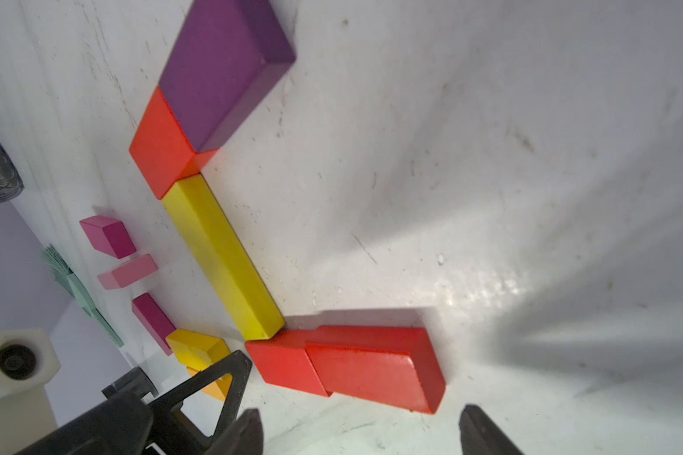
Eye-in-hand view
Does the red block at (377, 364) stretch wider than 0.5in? Yep
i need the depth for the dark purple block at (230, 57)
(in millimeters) 92mm
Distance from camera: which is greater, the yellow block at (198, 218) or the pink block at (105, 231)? The pink block
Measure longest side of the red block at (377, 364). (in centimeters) 6.3cm
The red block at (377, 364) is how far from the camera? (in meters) 0.119m
